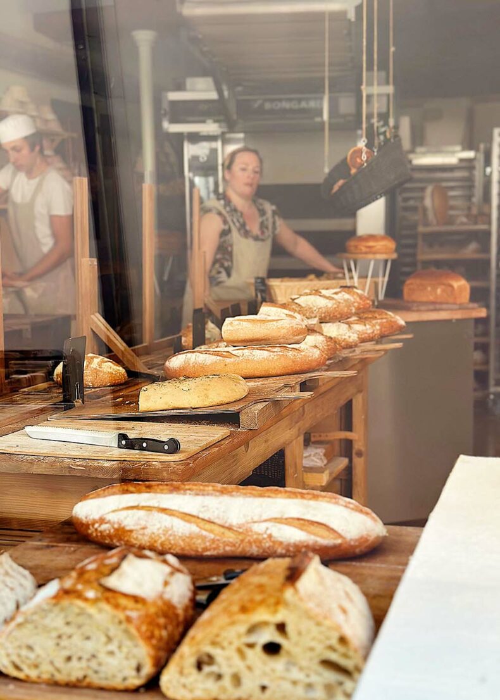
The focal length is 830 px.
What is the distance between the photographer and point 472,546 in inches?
33.1

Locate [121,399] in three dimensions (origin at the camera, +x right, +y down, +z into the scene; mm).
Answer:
(-297, 113, 1925)

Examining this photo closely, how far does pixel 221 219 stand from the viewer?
4820mm

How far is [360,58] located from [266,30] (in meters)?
1.18

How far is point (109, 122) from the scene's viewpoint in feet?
12.3

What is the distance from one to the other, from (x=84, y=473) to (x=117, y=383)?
743 millimetres

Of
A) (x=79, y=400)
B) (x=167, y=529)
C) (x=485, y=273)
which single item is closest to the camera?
(x=167, y=529)

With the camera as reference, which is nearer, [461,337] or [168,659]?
[168,659]

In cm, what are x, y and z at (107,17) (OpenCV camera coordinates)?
(-75, -174, 438)

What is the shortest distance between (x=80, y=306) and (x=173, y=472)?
1.17 m

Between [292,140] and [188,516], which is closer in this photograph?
[188,516]

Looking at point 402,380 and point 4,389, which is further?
point 402,380

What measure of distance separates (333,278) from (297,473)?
7.72 feet

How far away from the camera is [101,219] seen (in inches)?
135

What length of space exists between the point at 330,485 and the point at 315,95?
4.16m

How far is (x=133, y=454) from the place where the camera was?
56.1 inches

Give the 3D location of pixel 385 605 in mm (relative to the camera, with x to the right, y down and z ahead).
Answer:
(127, 239, 782)

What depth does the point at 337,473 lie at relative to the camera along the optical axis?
10.3 feet

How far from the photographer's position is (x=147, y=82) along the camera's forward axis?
5590 millimetres

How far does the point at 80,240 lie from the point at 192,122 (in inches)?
160

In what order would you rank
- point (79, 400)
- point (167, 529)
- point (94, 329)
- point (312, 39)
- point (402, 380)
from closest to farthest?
point (167, 529)
point (79, 400)
point (94, 329)
point (402, 380)
point (312, 39)

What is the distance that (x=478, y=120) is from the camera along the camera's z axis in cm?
747

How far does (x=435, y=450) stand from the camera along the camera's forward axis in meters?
4.02
